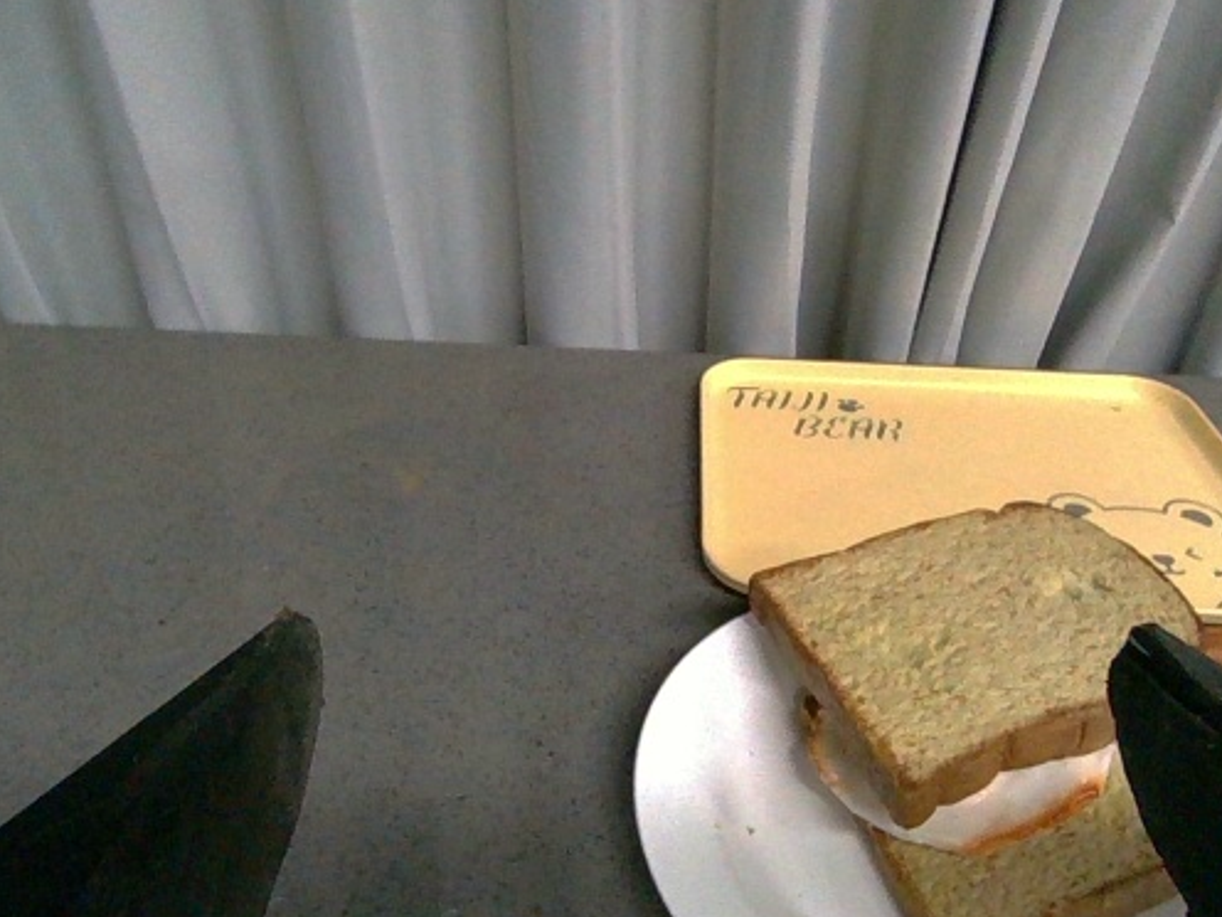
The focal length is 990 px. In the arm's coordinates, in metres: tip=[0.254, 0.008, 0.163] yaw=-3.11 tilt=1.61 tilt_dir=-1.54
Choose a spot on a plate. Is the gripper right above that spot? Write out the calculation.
Plate: at (772, 886)
Spot straight below the gripper: below the image
Offset right in the image ≈ 0.052 m
Offset up in the image ≈ 0.150 m
Image right, in the arm's axes = (cos(yaw), sin(yaw)) = (cos(-3.11), sin(-3.11)) = (-1.000, -0.032)
Image up, in the arm's axes = (-sin(yaw), cos(yaw)) = (0.032, -1.000)
Move = offset right × image right + offset up × image up = 0.052 × (-1.000, -0.032) + 0.150 × (0.032, -1.000) = (-0.047, -0.152) m
Goal = tip + move = (0.254, 0.008) + (-0.047, -0.152) = (0.207, -0.144) m
Length of the move = √((-0.047)² + (-0.152)²) = 0.159 m
Lined up (within 0.02 m)? 0.159 ≥ 0.02, so no
